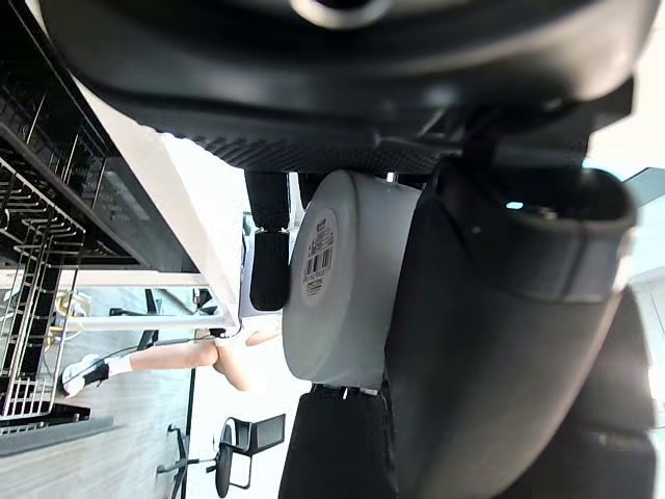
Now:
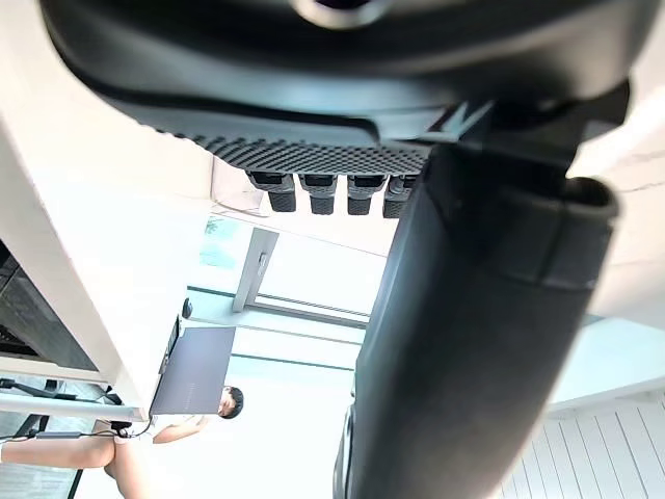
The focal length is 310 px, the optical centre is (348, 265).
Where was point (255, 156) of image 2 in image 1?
on the gripper
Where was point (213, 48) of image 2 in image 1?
on the gripper
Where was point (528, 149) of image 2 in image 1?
on the gripper
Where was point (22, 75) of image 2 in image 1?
out of view
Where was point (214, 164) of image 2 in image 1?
hidden
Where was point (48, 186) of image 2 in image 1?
hidden
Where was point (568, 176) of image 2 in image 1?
on the gripper
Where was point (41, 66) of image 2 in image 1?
out of view
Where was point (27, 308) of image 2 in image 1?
[122, 209]
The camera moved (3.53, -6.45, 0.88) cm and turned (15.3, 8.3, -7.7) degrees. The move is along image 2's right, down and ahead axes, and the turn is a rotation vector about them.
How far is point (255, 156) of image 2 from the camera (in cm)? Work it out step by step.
In image 1: it moves with the camera, so can't triangulate
Depth by eye ≈ 8.4 cm
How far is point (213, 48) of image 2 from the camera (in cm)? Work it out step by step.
In image 1: it moves with the camera, so can't triangulate
Depth by eye ≈ 4.1 cm
